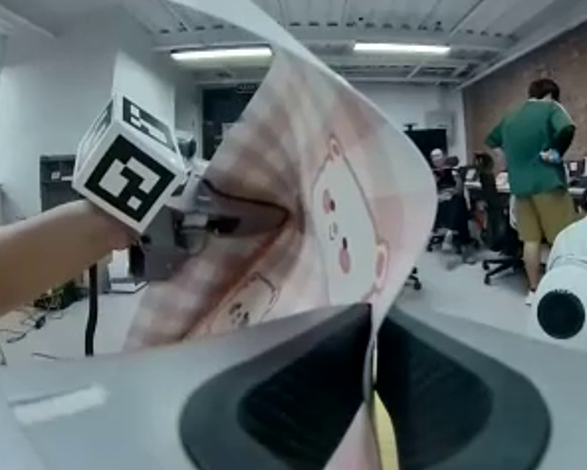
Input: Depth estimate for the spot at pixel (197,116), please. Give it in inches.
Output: 200.1 inches, roughly.
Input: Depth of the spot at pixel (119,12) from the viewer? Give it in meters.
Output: Roughly 2.646 meters.
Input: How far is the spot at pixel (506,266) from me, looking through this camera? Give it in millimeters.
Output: 2223 millimeters, roughly.
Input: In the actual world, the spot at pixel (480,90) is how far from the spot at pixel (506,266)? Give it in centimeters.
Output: Approximately 340.1 centimeters.
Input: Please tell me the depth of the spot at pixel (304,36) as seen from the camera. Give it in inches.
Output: Close to 125.0 inches.
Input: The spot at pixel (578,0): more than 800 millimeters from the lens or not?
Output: Yes.
